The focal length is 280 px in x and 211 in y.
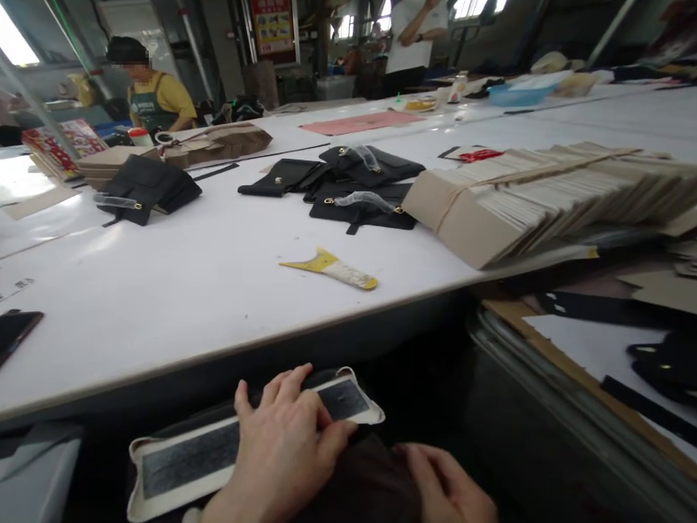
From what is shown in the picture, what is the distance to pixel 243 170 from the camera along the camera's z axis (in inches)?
33.28

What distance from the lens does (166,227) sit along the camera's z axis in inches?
23.32

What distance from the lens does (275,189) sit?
0.735 m

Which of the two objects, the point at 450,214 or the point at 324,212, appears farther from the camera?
the point at 324,212

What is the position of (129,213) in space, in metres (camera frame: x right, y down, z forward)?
(-0.546, -0.160, 0.569)

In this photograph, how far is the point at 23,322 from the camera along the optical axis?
0.345 m

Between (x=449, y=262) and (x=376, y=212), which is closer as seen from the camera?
(x=449, y=262)

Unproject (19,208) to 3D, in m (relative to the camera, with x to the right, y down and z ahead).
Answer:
(-1.008, -0.216, 0.611)

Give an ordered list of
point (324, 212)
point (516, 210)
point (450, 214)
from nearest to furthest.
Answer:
point (516, 210) < point (450, 214) < point (324, 212)

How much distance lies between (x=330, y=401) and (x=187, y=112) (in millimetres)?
2063

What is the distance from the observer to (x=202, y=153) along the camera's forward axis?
36.16 inches

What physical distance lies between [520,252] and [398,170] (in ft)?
1.384

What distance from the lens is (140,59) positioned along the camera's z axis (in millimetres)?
1203

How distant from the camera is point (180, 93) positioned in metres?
1.398

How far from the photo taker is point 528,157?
66.6cm

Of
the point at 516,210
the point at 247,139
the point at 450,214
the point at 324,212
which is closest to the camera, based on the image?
the point at 516,210

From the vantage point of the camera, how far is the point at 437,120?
1339 millimetres

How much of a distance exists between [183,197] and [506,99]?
5.503 feet

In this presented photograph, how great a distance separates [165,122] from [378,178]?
1600 millimetres

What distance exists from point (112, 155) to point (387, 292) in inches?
35.99

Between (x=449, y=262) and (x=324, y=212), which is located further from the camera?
(x=324, y=212)

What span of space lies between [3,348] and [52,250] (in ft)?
1.063

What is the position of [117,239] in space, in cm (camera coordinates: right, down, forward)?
(-55.3, -6.7, 54.5)
